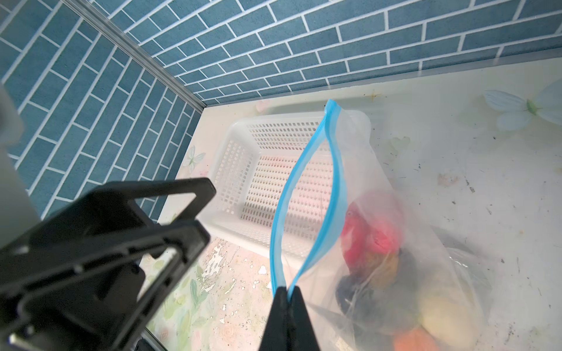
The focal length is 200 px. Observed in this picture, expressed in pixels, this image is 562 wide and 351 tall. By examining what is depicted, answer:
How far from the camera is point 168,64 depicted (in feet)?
2.208

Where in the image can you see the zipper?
(336,182)

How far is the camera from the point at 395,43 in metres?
0.415

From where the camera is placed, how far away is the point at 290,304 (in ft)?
0.271

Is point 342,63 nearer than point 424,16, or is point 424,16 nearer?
point 424,16

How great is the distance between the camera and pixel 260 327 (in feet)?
1.333

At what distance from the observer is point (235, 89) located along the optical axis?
2.289 feet

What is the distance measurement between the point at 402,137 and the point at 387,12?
220mm

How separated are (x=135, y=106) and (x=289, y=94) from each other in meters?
0.512

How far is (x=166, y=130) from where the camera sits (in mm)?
749

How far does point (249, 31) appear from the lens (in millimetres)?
481

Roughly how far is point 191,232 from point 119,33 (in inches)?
31.89

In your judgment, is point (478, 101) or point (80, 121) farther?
point (80, 121)

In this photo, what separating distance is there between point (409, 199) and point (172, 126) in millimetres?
812

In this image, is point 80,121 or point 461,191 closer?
point 461,191

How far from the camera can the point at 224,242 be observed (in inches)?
20.66

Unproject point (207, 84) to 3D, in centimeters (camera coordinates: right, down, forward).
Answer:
(-28.5, -33.6, 71.9)

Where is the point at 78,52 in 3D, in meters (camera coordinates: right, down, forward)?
(-0.564, -0.334, 0.541)
